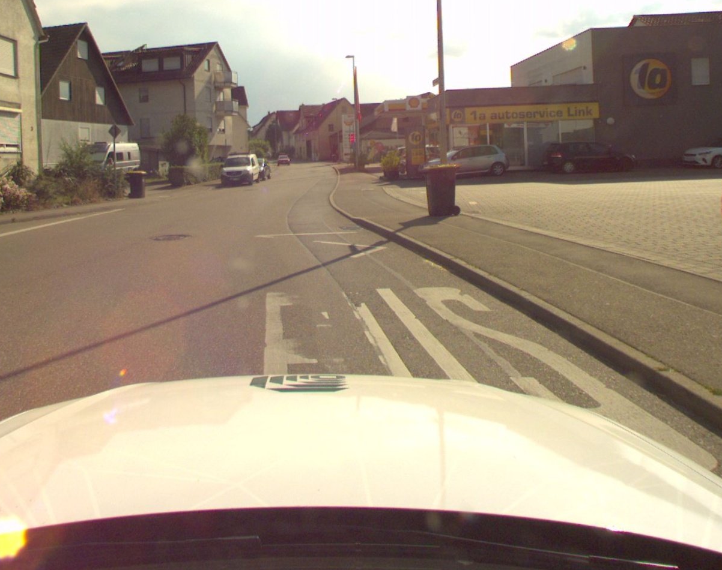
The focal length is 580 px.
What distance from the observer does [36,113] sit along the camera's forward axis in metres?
20.7

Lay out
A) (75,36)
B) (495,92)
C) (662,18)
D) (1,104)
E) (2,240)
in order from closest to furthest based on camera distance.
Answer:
1. (2,240)
2. (1,104)
3. (495,92)
4. (75,36)
5. (662,18)

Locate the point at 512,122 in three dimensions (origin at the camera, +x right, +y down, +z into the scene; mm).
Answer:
(7625, -8261, 29921)

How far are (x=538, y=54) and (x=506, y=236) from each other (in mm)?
30993

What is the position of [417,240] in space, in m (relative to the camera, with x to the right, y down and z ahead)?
(0.83, -0.71, 9.36)

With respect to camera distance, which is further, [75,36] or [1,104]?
[75,36]

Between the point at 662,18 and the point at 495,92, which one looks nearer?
the point at 495,92

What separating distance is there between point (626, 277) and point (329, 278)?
3.18m

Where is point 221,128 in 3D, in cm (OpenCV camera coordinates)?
(-1372, -1487, 5406)

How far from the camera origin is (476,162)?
27.4 metres

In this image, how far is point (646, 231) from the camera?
30.6 feet

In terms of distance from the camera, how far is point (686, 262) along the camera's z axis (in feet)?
23.3

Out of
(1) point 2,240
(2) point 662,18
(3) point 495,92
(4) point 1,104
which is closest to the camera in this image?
(1) point 2,240

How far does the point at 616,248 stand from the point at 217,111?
49.7 m

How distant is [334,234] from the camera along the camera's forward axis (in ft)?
35.6

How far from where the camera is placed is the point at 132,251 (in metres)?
9.44

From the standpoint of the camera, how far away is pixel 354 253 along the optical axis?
891 cm

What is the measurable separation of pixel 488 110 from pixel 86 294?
2573 centimetres

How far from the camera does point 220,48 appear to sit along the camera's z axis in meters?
52.2

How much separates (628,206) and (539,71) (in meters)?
27.1

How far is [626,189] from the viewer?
15.7m

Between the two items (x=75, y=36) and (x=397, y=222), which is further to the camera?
(x=75, y=36)

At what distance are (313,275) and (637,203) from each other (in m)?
8.08
